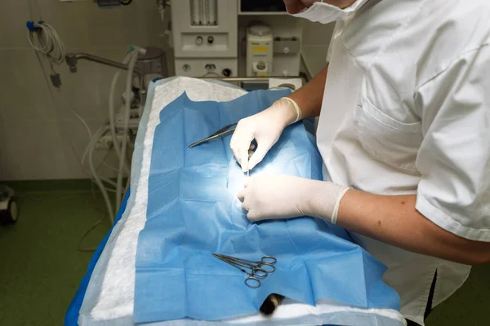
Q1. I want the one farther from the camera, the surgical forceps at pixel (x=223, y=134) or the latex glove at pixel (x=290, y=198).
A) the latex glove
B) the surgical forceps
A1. B)

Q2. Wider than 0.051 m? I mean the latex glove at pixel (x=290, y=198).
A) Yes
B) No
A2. A)

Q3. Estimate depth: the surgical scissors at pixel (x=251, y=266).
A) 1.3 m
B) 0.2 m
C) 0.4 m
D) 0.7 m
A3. A)

